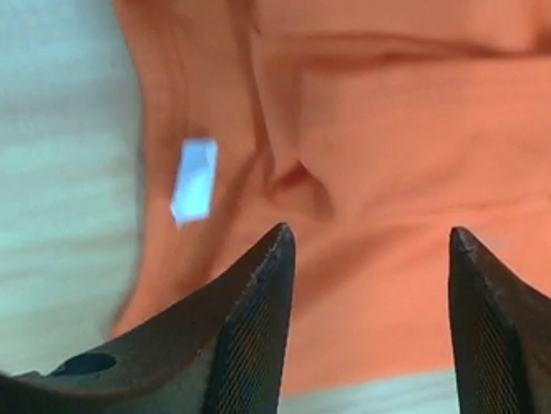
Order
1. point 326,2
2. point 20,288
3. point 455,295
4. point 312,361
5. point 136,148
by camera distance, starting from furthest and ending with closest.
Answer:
point 312,361, point 20,288, point 136,148, point 326,2, point 455,295

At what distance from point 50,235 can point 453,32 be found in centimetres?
14.2

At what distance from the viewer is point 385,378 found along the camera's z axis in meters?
0.31

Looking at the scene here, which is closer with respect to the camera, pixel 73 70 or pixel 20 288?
pixel 73 70

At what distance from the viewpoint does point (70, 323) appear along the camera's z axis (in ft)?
0.81

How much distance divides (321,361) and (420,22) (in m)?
0.15

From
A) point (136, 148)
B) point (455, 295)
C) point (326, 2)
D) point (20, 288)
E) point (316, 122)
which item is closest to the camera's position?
point (455, 295)

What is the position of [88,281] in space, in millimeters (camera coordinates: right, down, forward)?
(-63, 25, 236)

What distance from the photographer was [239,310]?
9.8 cm

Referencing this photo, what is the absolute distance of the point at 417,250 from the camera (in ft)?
0.79

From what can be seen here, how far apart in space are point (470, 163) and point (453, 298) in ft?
0.24

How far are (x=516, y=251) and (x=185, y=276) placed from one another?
0.438 feet

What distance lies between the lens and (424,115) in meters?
0.19

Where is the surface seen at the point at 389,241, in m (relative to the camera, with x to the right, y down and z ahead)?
(0.042, 0.013, 0.234)

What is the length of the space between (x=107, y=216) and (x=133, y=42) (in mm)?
64

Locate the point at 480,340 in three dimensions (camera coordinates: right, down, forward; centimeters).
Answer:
(3.4, 2.2, 10.4)

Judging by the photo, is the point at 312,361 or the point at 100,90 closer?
the point at 100,90

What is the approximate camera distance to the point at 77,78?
7.44 inches

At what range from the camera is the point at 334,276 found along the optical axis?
239 mm

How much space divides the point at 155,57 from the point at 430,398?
0.744 ft

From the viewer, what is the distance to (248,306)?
10.0 centimetres

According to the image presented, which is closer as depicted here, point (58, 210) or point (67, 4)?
point (67, 4)

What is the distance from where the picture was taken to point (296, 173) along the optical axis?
0.680 ft
